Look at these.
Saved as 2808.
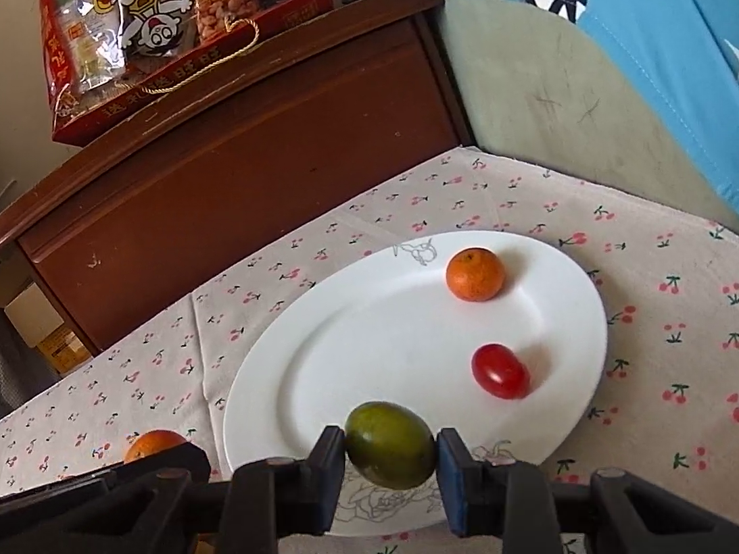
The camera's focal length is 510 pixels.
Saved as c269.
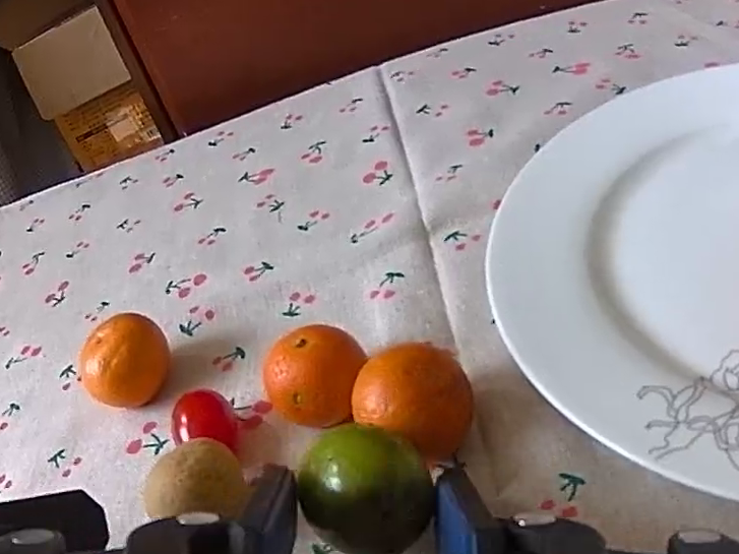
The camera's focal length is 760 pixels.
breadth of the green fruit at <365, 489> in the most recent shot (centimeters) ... 2.7
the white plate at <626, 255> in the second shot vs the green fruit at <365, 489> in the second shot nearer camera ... green fruit
